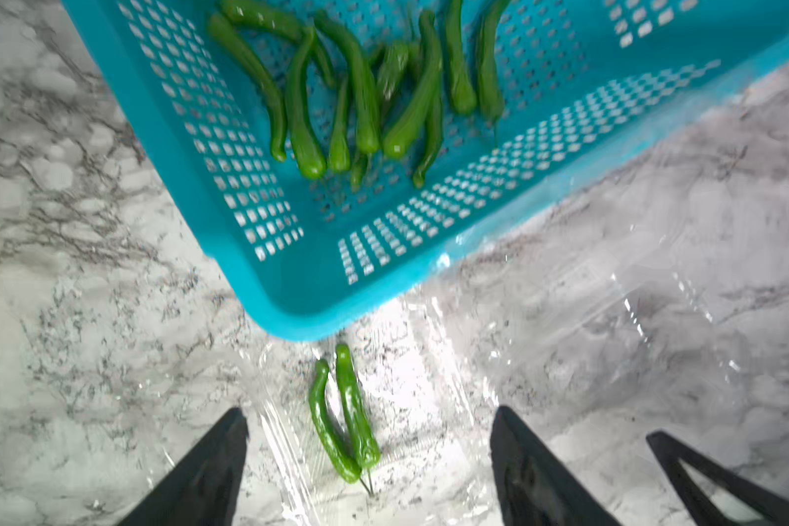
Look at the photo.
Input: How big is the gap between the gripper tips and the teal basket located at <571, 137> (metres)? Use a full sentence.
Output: The teal basket located at <571, 137> sits 0.203 m from the gripper's fingertips.
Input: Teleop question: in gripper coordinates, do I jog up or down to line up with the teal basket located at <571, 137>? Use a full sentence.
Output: In the tool frame, pointing straight at the teal basket located at <571, 137> requires the gripper to move up.
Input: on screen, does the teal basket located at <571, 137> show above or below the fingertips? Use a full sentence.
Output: The teal basket located at <571, 137> appears above the fingertips in the photo.
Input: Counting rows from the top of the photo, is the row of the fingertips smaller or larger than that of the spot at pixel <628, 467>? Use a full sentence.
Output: The row number is smaller for the fingertips.
